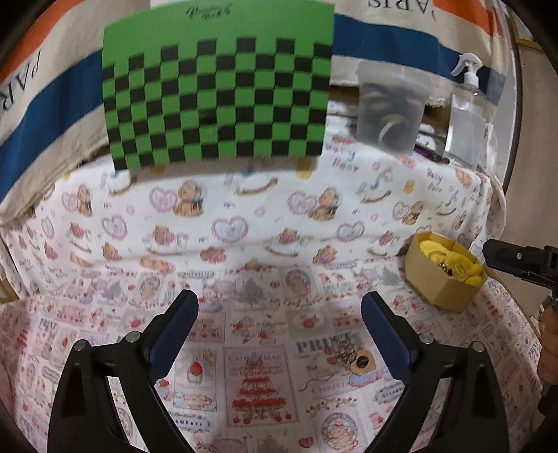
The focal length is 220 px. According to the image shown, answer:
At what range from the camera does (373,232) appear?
24.0cm

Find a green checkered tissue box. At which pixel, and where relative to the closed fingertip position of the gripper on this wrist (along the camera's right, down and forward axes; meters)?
(216,94), offset (-0.040, -0.127, -0.013)

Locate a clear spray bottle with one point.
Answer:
[467, 118]

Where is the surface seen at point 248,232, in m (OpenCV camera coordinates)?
(-0.028, 0.000, 0.212)

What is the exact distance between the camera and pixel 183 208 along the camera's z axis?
186mm

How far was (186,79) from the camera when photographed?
0.348ft

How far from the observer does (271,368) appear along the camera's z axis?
0.495 feet

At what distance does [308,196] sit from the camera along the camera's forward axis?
0.652 ft

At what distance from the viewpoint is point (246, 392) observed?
131 mm

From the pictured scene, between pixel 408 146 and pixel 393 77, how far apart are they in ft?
0.275

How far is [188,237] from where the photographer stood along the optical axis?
0.671 feet

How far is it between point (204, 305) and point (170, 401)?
10.6cm

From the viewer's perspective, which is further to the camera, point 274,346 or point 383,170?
point 383,170

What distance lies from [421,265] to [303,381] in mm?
178

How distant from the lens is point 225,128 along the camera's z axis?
0.135 m

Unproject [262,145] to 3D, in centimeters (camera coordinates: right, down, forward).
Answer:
(-1.1, -6.4, 14.7)

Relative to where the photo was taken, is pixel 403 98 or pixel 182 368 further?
pixel 403 98

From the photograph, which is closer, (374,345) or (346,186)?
(374,345)

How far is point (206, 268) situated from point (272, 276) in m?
0.078
